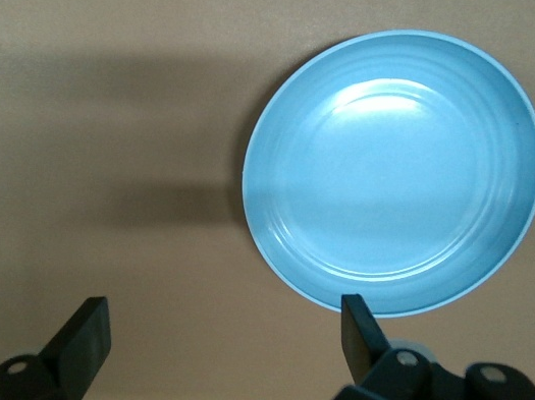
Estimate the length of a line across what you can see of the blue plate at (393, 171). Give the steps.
Physical size: about 19.5 cm
Edges: (393, 31), (393, 316)
Size in the image = 316 - 31 = 285 px
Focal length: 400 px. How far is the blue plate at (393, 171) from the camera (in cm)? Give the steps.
Depth = focal length * physical size / size in the image = 400 * 19.5 / 285 = 27.4 cm
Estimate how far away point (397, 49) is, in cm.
24.9
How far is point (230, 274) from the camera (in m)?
0.299
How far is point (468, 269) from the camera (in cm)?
27.8
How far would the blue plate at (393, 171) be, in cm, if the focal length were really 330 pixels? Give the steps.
Depth = focal length * physical size / size in the image = 330 * 19.5 / 285 = 22.6 cm
